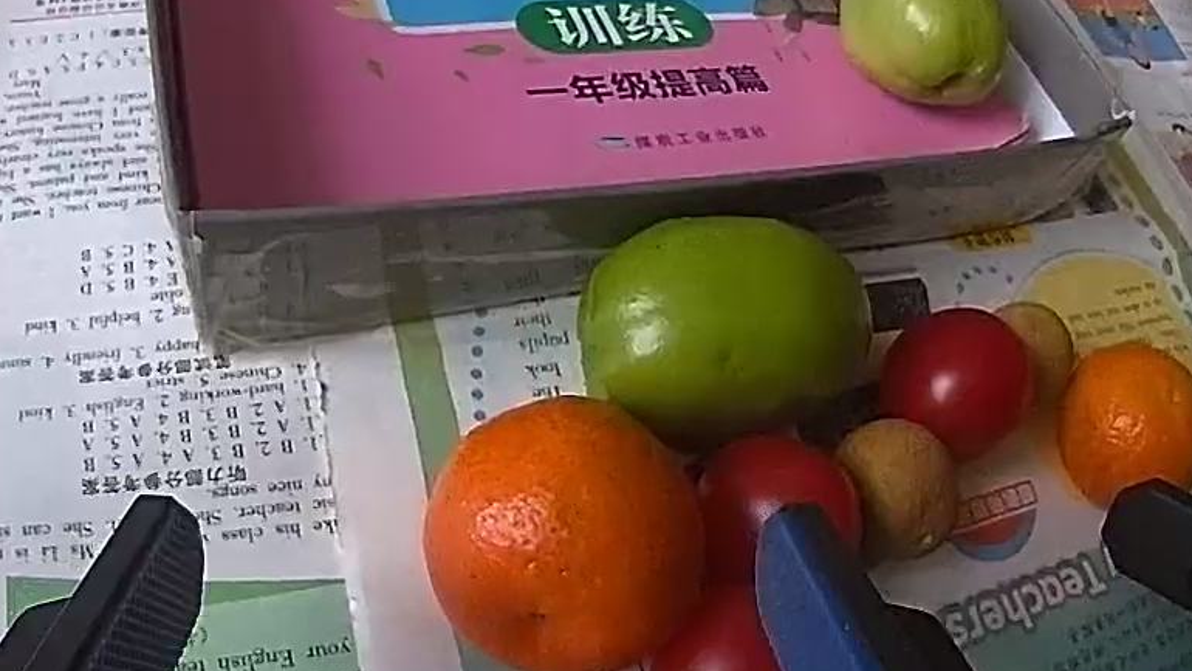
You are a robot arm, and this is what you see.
Ignore everything else; how wide is the green fruit near column 719, row 324? (Unit: cm) Answer: 3.7cm
What distance is the green fruit near column 719, row 324 from the camera at? (Unit: cm) Answer: 14.9cm
Is it the pink book cover near column 356, row 65 or the orange near column 564, row 541 that's farther from the camera? Answer: the pink book cover
